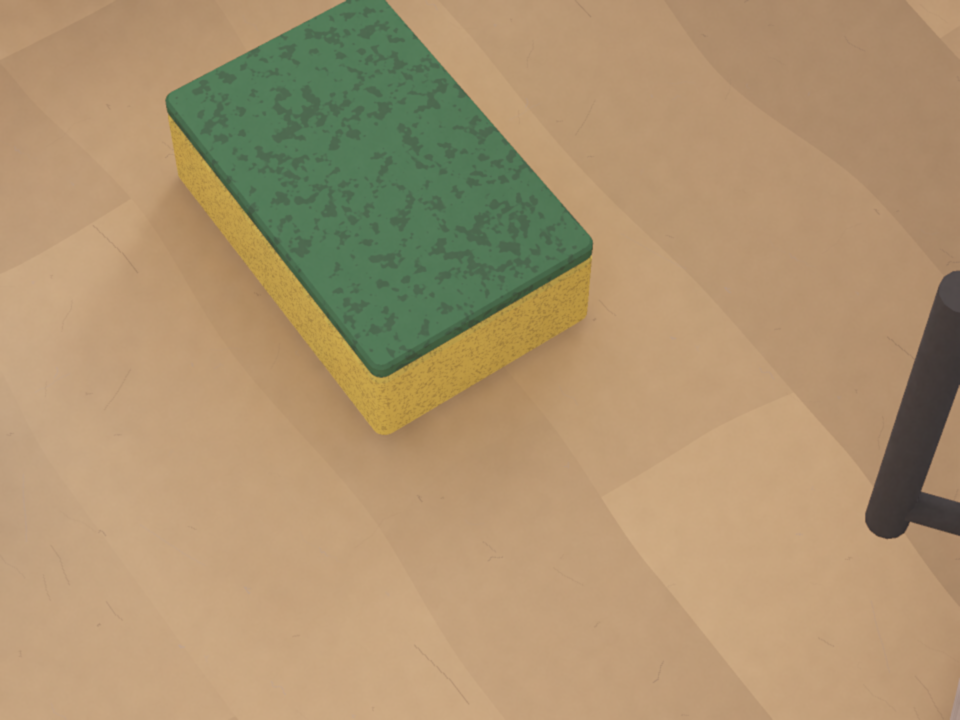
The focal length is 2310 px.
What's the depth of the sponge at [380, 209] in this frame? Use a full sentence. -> The distance from the camera to the sponge at [380, 209] is 63.3 cm.
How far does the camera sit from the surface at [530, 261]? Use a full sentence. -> From the lens, the surface at [530, 261] is about 62.4 cm away.
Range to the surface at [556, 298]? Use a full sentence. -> The scene depth at the surface at [556, 298] is 63.7 cm.
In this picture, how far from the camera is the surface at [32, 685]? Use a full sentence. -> In this image, the depth of the surface at [32, 685] is roughly 60.0 cm.
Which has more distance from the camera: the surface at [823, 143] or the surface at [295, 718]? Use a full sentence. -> Looking at the surface at [295, 718] and the surface at [823, 143], the one further back is the surface at [823, 143].
